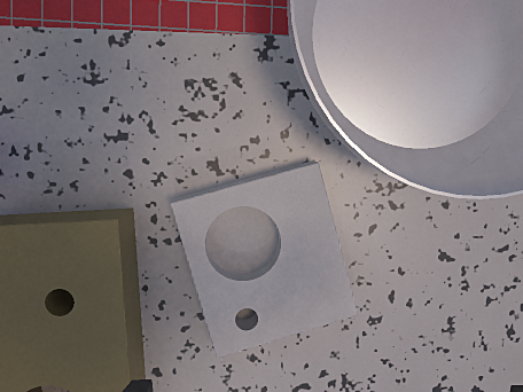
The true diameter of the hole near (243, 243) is 3.6 cm.
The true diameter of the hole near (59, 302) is 1.2 cm.
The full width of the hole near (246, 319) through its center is 1.1 cm.
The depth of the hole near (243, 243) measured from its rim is 1.2 cm.
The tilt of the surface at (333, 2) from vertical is 90 degrees.
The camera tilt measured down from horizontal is 83 degrees.
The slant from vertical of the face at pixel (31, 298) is 90 degrees.
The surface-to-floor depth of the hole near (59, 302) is 2.1 cm.
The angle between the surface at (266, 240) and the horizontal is 0 degrees.
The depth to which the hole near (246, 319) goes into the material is 1.5 cm.
